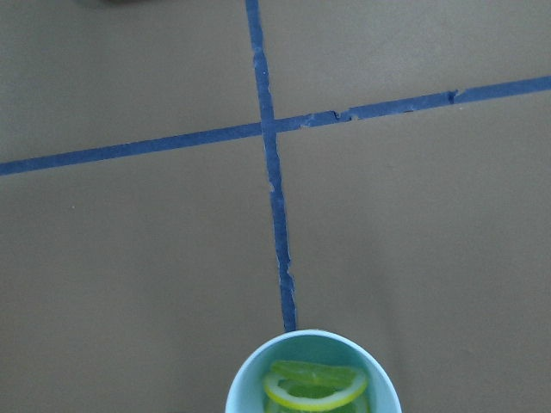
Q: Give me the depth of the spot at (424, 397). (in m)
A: 0.244
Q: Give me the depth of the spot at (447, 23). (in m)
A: 0.282
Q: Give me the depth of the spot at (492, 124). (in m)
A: 0.266
